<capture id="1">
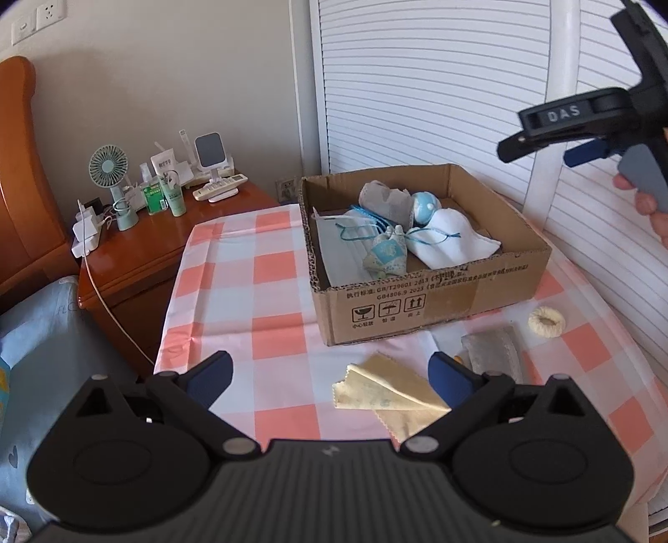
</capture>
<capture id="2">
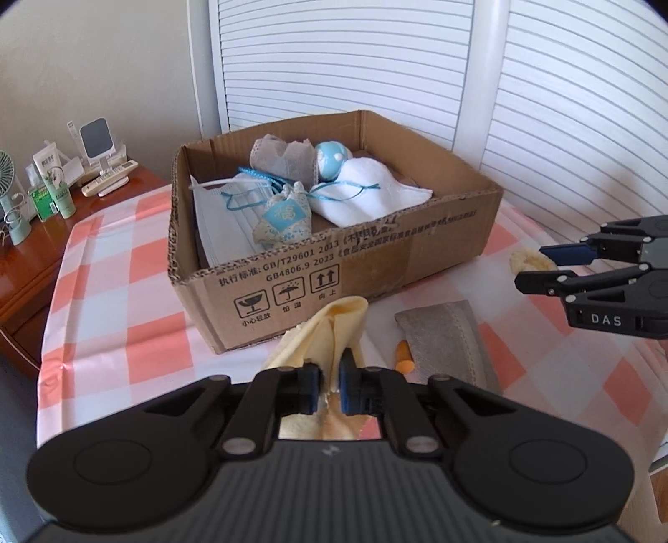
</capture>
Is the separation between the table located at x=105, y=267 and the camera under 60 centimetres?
Yes.
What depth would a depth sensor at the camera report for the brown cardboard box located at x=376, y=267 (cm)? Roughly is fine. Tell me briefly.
It's about 22 centimetres away.
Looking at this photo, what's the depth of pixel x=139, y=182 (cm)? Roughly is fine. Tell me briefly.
I'd say 52 centimetres.
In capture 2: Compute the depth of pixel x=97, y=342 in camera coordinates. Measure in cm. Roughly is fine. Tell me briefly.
I'd estimate 21 centimetres.
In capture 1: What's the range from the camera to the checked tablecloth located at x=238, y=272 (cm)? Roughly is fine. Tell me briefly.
Depth: 40 centimetres.
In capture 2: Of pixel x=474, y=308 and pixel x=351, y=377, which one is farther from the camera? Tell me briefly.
The more distant is pixel x=474, y=308.
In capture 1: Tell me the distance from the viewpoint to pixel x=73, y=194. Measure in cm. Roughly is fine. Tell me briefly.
It's about 65 centimetres away.
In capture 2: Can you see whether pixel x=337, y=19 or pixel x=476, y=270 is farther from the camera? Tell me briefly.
The more distant is pixel x=337, y=19.
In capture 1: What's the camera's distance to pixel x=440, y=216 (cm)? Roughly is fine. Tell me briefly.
Close to 39 centimetres.
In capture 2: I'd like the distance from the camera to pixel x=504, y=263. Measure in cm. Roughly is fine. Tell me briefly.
Somewhere near 27 centimetres.
